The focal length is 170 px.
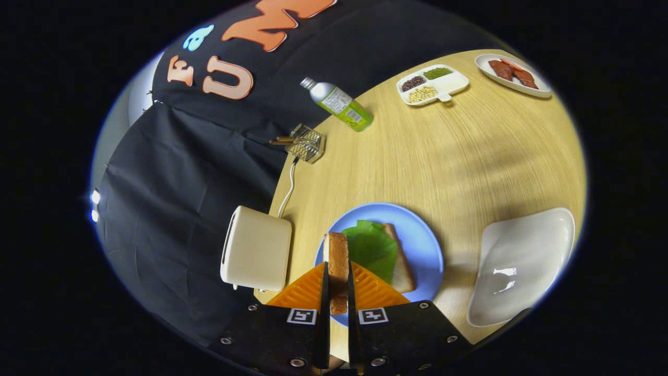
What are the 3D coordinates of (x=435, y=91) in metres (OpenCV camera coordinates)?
(0.181, -0.222, 0.226)

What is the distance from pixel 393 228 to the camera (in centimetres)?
20.1

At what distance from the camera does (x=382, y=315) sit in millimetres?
61

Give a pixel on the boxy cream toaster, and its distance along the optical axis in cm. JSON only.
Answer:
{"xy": [257, 255], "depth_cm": 32.5}

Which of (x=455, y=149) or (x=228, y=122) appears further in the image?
(x=228, y=122)

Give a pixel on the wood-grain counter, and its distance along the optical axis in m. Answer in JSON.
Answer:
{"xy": [459, 156], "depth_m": 0.182}

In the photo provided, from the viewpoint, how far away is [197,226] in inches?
27.22

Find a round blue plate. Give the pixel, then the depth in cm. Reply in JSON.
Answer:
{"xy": [425, 245], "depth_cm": 16.3}

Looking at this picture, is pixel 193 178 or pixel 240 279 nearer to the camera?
pixel 240 279

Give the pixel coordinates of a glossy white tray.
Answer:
[522, 261]

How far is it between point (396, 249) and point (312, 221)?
9.72 inches

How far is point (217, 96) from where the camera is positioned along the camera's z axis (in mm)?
589

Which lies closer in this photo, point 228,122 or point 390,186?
point 390,186

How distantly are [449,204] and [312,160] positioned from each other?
1.352ft

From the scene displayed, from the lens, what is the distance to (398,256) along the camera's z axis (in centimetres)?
17.5

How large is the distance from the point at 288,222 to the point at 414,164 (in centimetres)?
34.1

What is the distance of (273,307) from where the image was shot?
0.214 feet

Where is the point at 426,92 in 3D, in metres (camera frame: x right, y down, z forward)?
(0.171, -0.231, 0.245)

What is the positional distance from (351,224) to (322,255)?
7.5 cm

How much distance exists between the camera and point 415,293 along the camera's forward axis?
0.483ft

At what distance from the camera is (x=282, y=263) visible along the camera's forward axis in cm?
35.8
